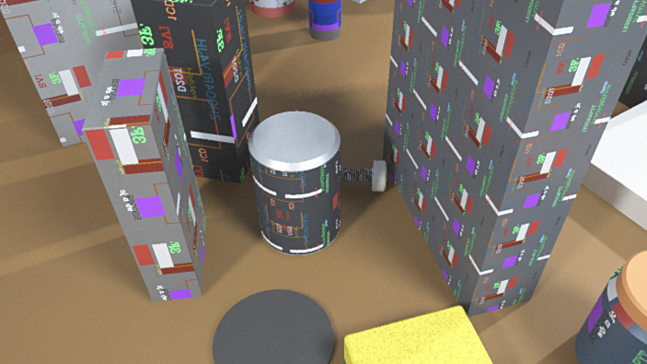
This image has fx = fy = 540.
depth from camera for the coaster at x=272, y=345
about 42.0 centimetres
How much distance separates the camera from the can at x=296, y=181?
about 42.0 centimetres
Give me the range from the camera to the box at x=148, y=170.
about 35.7 centimetres
